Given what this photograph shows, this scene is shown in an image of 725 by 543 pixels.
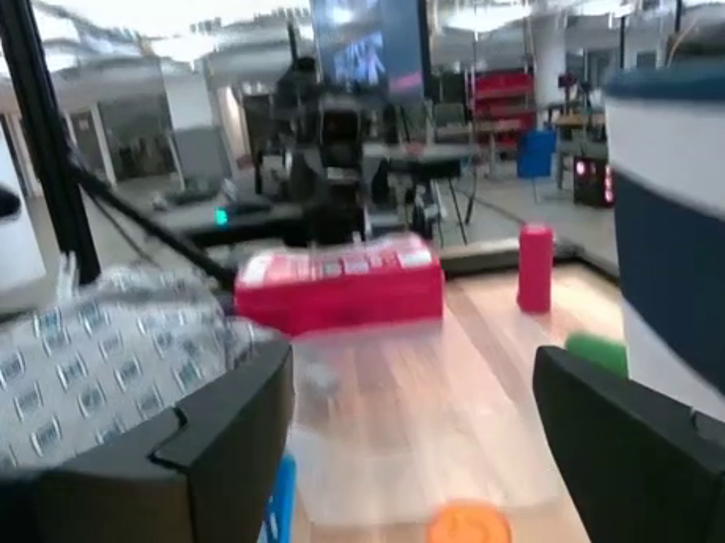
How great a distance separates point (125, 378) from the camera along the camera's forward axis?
34.5 cm

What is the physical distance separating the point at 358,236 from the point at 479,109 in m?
4.154

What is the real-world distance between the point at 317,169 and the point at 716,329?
1.434ft

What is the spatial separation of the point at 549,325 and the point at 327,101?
0.367 metres

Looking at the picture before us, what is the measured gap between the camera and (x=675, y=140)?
15.2 cm

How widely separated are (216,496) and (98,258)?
0.772 metres

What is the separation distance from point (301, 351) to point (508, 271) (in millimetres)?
391

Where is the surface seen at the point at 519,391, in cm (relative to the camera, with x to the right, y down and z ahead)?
(14.3, 10.9, 46.0)

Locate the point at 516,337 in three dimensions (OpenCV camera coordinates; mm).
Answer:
(173, 75, 572)

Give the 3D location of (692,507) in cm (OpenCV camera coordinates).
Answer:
(4.0, 2.9, 6.1)

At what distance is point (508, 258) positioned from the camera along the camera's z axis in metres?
0.838

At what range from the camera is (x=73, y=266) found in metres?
0.712

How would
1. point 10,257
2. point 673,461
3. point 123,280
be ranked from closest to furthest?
point 673,461
point 123,280
point 10,257

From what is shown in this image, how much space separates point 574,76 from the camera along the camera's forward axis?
442.5cm

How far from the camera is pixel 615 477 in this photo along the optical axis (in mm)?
76

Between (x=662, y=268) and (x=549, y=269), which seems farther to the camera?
(x=549, y=269)

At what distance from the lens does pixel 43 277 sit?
182.69 inches

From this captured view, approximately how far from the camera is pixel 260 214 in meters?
1.115

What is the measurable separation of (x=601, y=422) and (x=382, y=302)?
1.679ft

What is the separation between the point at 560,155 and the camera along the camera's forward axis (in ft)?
15.062

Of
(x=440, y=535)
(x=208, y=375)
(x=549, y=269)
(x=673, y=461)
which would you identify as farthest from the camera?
(x=549, y=269)

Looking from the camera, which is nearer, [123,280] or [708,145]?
[708,145]

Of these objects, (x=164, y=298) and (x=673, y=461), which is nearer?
(x=673, y=461)
